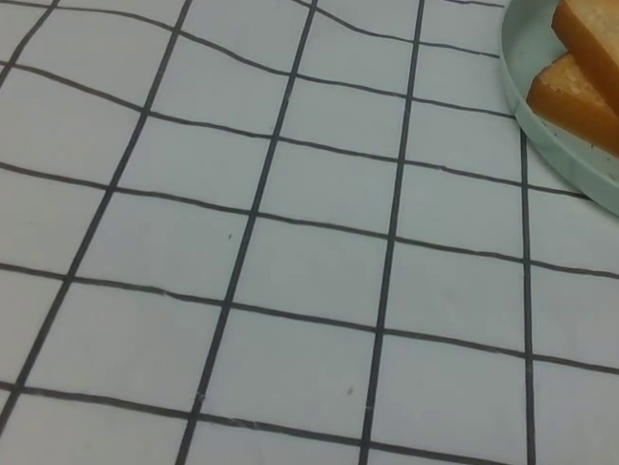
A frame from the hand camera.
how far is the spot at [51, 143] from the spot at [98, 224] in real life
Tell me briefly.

Roughly 1.6in in a straight line.

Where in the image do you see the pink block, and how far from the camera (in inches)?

No pink block in view, so I can't say.

